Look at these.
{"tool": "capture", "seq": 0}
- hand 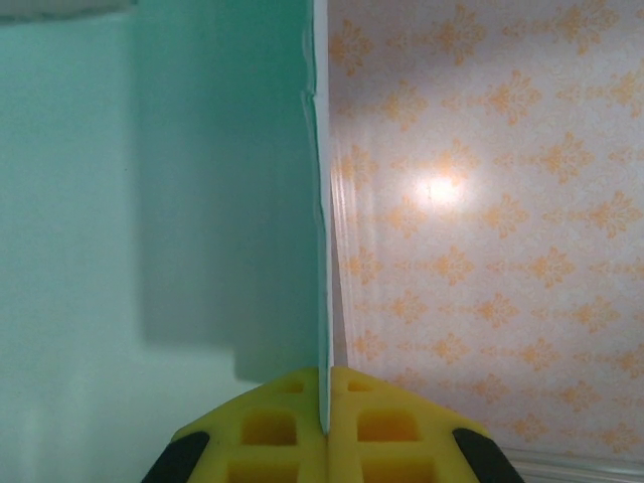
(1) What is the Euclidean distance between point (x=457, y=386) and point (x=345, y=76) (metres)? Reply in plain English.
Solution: Best guess: 0.490 meters.
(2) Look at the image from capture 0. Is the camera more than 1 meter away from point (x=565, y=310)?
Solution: No
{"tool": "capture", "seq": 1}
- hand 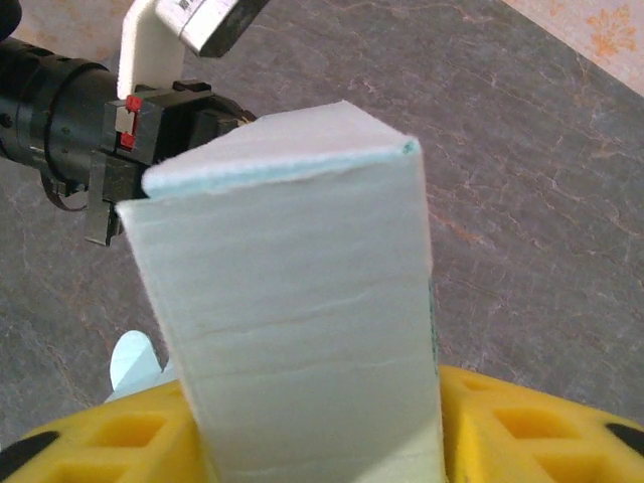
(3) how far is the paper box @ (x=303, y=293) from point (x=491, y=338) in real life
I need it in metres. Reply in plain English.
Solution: My estimate is 0.308 meters.
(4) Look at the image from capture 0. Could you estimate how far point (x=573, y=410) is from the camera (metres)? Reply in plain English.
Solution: Close to 0.588 meters.
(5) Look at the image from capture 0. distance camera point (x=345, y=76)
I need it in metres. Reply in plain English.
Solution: Close to 0.472 meters.
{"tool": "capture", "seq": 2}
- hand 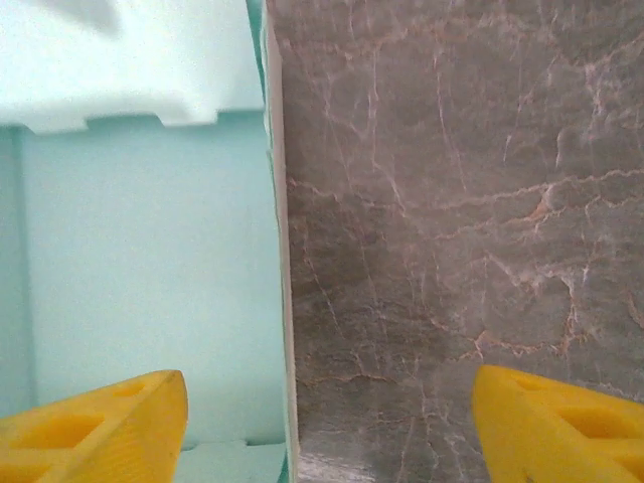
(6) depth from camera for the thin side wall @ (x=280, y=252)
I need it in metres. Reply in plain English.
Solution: It's roughly 0.137 meters from the lens.
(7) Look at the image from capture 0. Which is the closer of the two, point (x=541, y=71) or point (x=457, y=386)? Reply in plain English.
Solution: Point (x=541, y=71) is closer.
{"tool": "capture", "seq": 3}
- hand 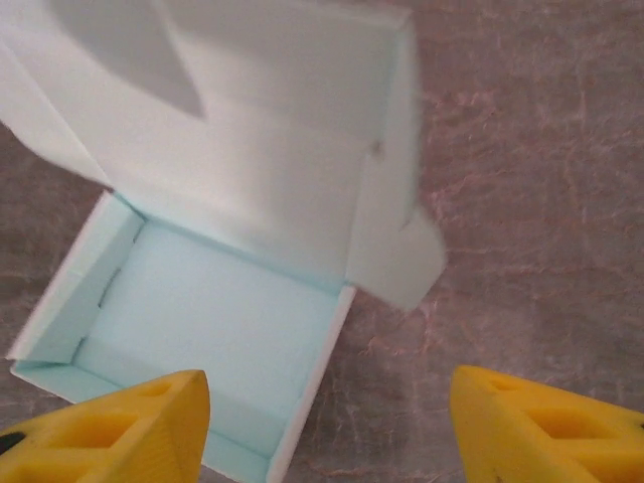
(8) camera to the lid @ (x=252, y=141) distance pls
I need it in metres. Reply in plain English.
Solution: Roughly 0.139 meters from the viewpoint.
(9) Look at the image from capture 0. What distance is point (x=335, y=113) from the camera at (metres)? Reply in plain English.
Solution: 0.491 meters from the camera.
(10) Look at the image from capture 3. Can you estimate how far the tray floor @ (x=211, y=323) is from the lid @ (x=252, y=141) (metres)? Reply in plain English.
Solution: 0.139 meters or so.
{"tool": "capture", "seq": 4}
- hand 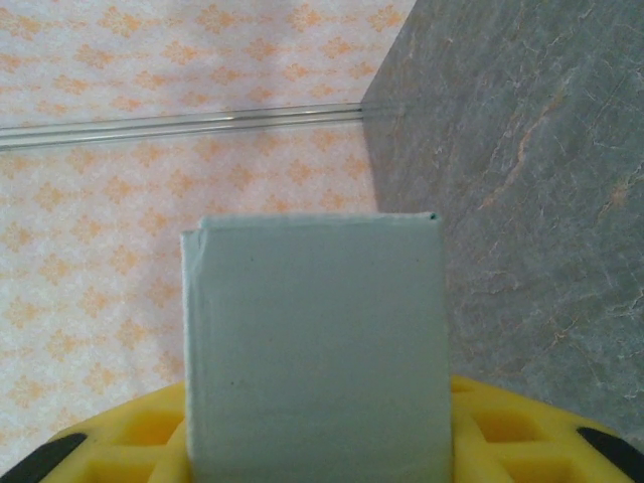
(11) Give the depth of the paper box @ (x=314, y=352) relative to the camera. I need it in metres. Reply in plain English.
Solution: I'd estimate 0.061 meters.
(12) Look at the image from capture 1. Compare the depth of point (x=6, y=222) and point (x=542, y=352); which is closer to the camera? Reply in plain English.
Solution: Point (x=542, y=352) is in front.
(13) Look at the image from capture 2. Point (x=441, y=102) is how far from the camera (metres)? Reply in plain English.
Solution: Point (x=441, y=102) sits about 0.140 meters away.
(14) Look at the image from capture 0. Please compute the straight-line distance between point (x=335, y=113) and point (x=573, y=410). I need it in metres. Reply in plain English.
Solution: 0.559 meters
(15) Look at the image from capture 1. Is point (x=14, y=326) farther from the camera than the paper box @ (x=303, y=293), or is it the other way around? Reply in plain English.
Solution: The farther one is point (x=14, y=326).
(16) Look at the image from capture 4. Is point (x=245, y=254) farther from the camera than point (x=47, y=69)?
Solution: No
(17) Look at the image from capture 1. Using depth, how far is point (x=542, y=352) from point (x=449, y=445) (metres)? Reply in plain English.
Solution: Just about 0.280 meters.
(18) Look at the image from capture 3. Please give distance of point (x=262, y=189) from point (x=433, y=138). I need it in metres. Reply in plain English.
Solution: They're about 0.155 meters apart.
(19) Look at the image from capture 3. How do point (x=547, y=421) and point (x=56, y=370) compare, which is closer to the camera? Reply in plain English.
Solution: point (x=547, y=421)
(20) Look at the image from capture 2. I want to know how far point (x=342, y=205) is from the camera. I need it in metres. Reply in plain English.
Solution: Somewhere near 0.142 meters.
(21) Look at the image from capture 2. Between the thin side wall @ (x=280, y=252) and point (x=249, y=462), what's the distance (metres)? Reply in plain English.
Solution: About 0.073 meters, straight-line.
